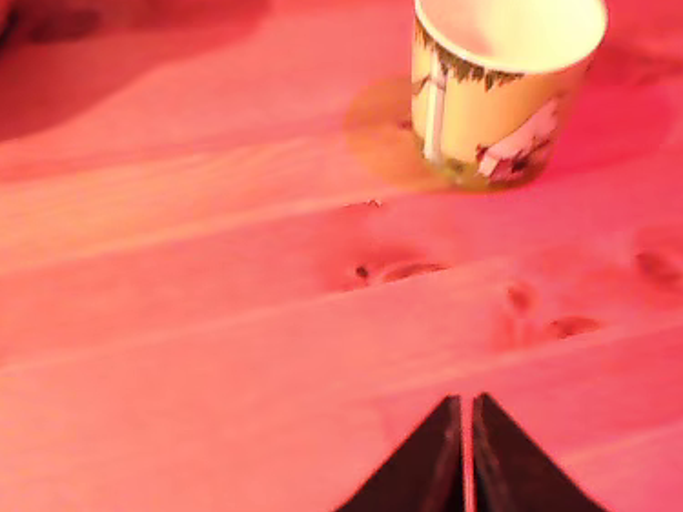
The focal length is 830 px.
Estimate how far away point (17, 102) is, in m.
0.395
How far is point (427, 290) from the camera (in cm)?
35.3
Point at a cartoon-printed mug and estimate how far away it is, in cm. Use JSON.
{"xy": [509, 20], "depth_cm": 39.3}
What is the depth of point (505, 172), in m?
0.380
